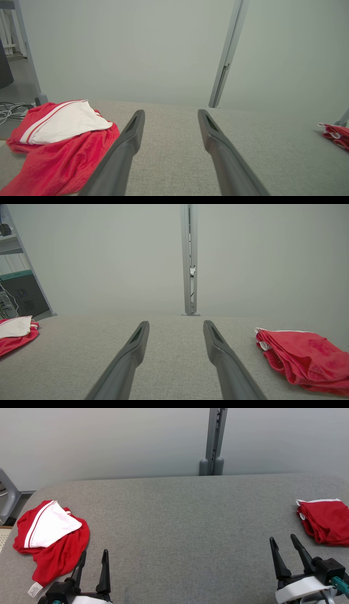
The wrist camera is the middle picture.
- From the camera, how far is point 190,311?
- 766 millimetres
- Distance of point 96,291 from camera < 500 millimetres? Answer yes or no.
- No
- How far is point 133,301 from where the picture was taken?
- 790 millimetres
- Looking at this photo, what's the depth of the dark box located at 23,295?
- 1345 millimetres
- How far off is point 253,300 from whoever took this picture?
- 676 millimetres
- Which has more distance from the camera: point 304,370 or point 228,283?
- Point 228,283
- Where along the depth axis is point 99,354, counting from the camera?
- 294 millimetres
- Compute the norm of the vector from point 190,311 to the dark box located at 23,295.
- 1780 millimetres
